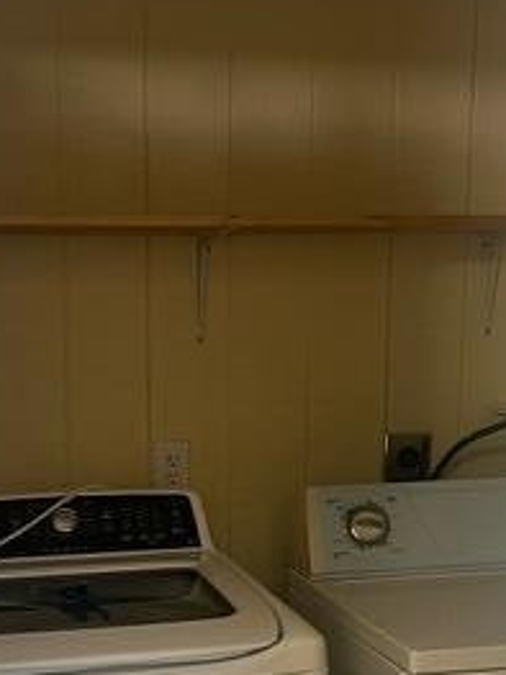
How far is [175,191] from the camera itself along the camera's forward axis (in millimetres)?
2559

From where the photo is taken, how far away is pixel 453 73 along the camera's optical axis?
108 inches

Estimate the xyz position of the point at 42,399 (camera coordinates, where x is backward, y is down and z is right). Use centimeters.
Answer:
(-248, 12, -42)

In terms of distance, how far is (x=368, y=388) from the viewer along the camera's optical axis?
2692 mm

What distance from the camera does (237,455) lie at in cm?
261

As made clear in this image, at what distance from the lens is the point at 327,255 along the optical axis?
105 inches

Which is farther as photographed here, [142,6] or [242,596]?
[142,6]

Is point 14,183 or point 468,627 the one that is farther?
point 14,183

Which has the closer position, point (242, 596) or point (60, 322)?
point (242, 596)

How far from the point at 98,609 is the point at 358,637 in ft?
1.50

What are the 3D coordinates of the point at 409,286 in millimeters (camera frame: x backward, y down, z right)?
(-2713, -104, 332)

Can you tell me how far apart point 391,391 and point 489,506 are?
33 cm

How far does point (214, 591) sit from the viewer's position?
2123 millimetres

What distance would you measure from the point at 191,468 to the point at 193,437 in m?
0.06

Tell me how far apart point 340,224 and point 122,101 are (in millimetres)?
496

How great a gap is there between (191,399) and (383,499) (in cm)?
44

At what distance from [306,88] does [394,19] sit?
24cm

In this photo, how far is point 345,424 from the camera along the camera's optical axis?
2.68 metres

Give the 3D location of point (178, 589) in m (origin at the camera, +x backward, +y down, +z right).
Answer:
(-2.24, 0.46, -0.14)

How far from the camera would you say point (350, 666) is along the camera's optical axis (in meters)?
2.14

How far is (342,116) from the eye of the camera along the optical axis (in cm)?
267
